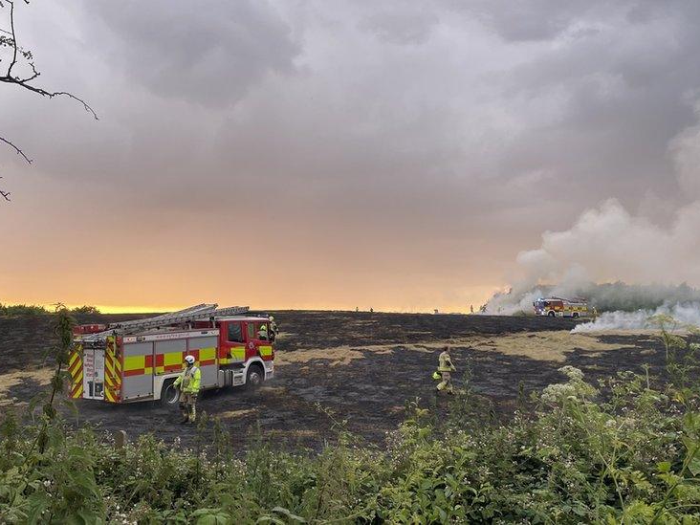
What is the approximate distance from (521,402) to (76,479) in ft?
19.2

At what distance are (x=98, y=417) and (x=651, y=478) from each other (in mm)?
13177

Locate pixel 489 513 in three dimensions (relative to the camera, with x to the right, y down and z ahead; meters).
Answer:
(1.25, 2.26, 5.45)

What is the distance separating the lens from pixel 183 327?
17.2m

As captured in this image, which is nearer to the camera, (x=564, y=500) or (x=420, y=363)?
(x=564, y=500)

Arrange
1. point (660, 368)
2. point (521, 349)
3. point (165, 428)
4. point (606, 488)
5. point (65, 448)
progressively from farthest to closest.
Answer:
point (521, 349) → point (660, 368) → point (165, 428) → point (606, 488) → point (65, 448)

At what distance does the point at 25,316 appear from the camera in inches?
1314

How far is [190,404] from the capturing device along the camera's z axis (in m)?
14.1

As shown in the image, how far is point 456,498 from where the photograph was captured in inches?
222

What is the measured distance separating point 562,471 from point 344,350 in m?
19.7

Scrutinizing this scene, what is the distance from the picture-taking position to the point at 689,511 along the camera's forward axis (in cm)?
518

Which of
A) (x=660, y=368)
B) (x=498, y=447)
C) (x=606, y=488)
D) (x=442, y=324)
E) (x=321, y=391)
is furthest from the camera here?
(x=442, y=324)

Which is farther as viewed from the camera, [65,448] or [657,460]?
[657,460]

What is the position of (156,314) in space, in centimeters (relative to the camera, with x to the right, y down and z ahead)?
(-1238, 330, 3758)

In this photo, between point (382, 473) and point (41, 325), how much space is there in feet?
95.3

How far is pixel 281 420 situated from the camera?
1416cm

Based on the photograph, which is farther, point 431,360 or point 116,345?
point 431,360

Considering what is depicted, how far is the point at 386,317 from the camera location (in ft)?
124

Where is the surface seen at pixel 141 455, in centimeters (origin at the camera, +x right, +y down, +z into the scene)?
(-253, 233, 710)

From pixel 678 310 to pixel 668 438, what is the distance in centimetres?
6093

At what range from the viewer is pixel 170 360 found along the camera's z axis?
635 inches

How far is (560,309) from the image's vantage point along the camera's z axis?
5245 cm

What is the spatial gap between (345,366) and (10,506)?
17.5 metres
